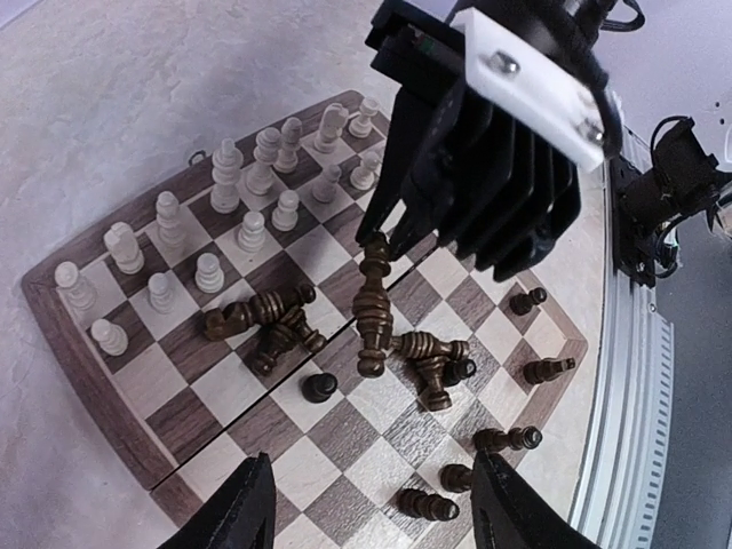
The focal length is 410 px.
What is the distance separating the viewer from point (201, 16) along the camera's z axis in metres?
0.34

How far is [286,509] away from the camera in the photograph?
18.1cm

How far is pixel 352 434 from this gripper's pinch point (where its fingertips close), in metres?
0.12

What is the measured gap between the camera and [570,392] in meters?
0.30

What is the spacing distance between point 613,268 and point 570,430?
19.2 centimetres

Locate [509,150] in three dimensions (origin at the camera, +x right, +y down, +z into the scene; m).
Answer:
(0.026, -0.023, 0.070)

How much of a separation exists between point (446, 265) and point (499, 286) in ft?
0.15

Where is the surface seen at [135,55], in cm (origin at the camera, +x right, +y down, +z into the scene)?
(-21.3, -20.2, 29.0)

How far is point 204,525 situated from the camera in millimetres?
61

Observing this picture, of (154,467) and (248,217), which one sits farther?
(248,217)

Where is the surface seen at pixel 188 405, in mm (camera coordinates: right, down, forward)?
(-92, 67, 186)

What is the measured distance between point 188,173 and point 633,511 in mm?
455

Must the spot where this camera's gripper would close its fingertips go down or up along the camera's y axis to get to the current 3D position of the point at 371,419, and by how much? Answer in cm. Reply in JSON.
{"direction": "down", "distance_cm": 2.9}

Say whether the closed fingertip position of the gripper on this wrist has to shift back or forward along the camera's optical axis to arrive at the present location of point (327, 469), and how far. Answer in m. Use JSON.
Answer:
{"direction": "forward", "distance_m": 0.102}

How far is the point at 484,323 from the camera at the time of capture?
0.867ft

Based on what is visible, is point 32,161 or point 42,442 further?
point 32,161

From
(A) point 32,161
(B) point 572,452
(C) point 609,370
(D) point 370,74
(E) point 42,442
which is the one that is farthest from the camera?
(D) point 370,74

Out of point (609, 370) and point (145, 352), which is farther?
point (609, 370)

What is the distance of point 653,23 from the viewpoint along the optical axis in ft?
1.27

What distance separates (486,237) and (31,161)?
1.065ft

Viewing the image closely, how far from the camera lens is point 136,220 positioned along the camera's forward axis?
0.704ft

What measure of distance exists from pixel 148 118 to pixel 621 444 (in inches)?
19.22

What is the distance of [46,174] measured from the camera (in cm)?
22.5

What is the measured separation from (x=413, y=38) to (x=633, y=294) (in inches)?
15.14

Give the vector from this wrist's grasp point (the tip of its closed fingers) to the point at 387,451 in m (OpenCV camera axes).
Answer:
(0.010, 0.047, 0.116)

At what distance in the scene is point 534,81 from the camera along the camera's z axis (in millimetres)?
77

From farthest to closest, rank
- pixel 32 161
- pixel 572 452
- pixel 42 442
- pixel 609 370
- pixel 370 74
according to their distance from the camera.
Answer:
pixel 370 74, pixel 609 370, pixel 572 452, pixel 32 161, pixel 42 442
